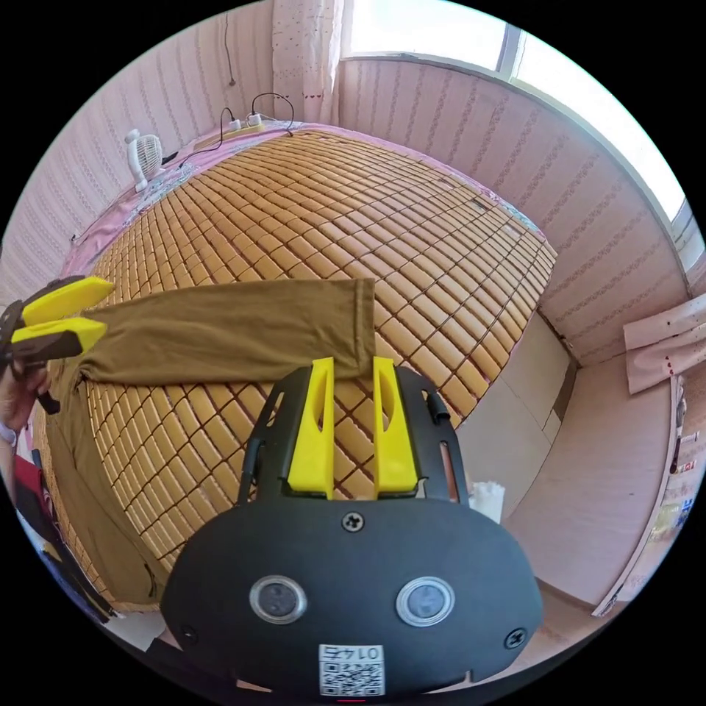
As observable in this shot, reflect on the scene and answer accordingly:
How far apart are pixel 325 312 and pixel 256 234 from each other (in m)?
0.160

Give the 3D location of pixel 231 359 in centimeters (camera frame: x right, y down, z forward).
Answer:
(-11.2, -0.1, 16.7)

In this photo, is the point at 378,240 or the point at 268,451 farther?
the point at 378,240

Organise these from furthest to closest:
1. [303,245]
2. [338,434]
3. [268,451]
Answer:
[303,245], [338,434], [268,451]

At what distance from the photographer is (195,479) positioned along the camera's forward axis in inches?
5.26

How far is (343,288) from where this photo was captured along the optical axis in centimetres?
19.2

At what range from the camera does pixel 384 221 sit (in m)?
0.238

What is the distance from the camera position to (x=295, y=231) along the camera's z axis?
224mm

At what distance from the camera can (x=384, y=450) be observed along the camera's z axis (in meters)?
0.068

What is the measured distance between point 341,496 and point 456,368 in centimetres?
14.9

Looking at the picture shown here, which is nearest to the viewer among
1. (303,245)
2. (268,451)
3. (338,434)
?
(268,451)

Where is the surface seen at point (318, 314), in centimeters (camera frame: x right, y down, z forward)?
(-3.3, -4.1, 18.1)

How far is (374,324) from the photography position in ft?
0.612

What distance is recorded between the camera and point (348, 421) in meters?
0.161

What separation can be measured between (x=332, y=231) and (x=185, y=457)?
292 mm

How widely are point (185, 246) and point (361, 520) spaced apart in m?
0.369

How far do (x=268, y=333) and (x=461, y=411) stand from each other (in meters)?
0.186

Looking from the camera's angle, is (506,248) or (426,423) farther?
(506,248)

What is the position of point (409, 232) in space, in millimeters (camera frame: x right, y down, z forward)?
(72, -169, 237)

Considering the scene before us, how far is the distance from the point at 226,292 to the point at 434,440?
0.220 meters

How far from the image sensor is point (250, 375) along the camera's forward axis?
0.539ft

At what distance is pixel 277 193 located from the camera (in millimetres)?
257
